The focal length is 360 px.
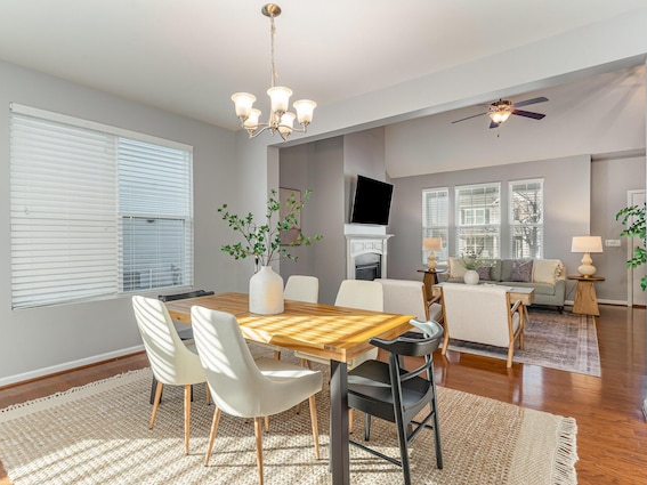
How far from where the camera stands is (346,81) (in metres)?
3.39

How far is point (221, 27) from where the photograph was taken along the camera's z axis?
8.13ft

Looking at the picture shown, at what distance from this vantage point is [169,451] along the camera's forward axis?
2.04 m

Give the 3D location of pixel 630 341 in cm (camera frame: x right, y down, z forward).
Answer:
(353, 114, 430)

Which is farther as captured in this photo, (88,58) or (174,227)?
(174,227)

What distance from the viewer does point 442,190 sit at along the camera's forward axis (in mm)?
8019

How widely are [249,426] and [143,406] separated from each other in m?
0.87

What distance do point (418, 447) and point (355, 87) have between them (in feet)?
10.0

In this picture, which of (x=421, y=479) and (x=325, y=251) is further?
(x=325, y=251)

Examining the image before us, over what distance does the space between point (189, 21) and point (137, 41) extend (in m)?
0.55

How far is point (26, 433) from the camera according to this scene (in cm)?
221

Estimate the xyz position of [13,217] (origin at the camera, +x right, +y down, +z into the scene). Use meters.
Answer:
(-2.61, -0.21, 2.92)

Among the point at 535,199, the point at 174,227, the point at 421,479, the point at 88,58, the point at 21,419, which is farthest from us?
the point at 535,199

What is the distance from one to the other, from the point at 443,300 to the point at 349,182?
264cm

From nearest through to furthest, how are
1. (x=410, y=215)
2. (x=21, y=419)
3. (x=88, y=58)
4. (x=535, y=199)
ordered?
(x=21, y=419) < (x=88, y=58) < (x=535, y=199) < (x=410, y=215)

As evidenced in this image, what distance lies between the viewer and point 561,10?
2403 mm

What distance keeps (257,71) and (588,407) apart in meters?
3.68

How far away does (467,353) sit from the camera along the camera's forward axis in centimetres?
387

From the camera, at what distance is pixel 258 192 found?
183 inches

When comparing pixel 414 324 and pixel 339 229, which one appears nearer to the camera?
pixel 414 324

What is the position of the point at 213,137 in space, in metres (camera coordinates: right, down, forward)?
(-1.42, -1.36, 4.59)

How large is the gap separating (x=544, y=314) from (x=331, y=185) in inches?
159

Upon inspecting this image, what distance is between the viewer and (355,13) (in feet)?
7.74
